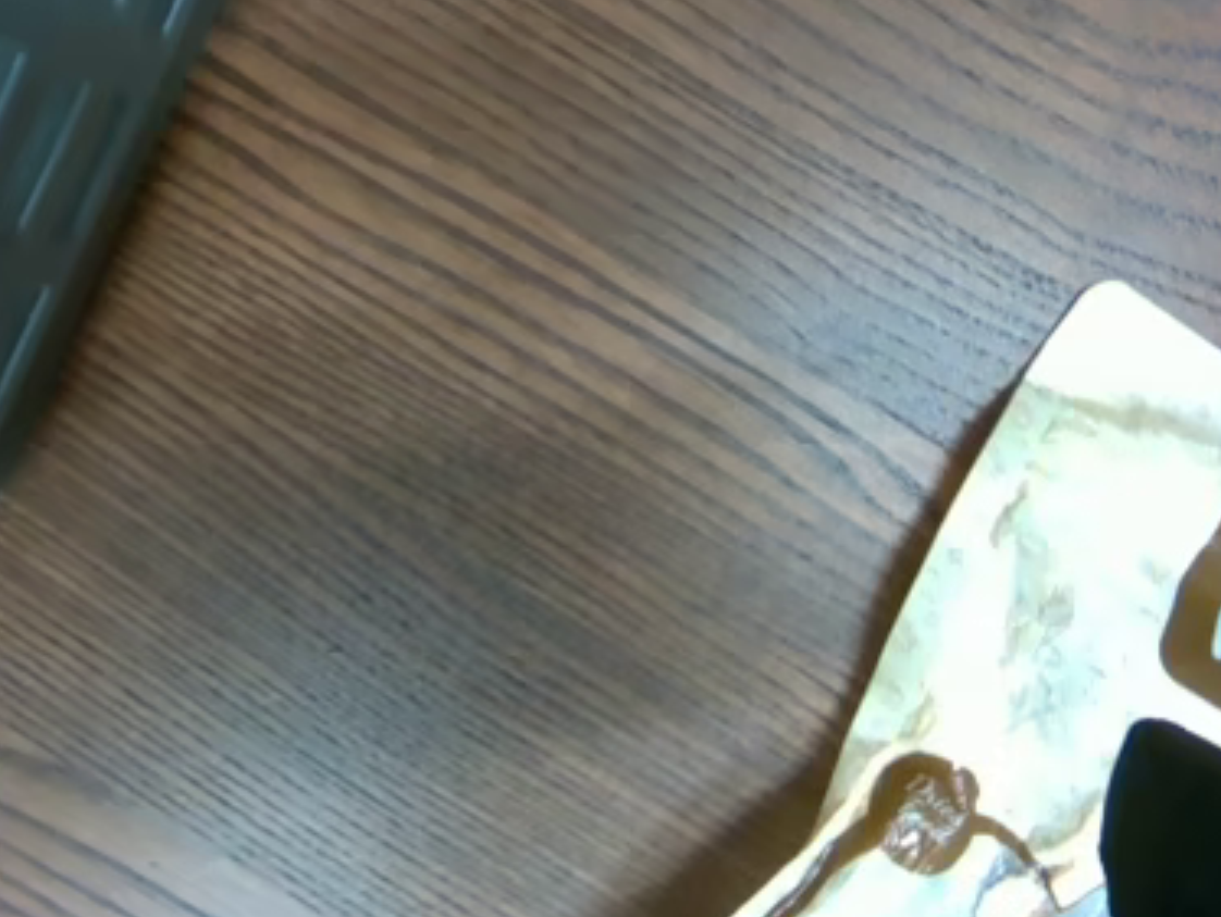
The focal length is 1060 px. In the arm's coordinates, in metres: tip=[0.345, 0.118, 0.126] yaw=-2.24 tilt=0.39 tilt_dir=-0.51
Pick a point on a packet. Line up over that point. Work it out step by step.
Packet: pixel (1196, 569)
Going straight down, the gripper lands at: (565, 524)
Error right in the picture: about 0.121 m
Error up in the picture: about -0.003 m
Picture right, in the arm's axes = (cos(yaw), sin(yaw)) = (cos(-2.24), sin(-2.24)) = (-0.620, -0.784)
Picture up, in the arm's axes = (-sin(yaw), cos(yaw)) = (0.784, -0.620)
Move = error right * picture right + error up * picture up = 0.121 * (-0.620, -0.784) + (-0.003) * (0.784, -0.620) = (-0.077, -0.093) m
New position = tip + move = (0.345, 0.118) + (-0.077, -0.093) = (0.268, 0.025) m
Distance to move = sqrt((-0.077)^2 + (-0.093)^2) = 0.121 m
Lined up already (within 0.02 m)? 0.121 >= 0.02, so no
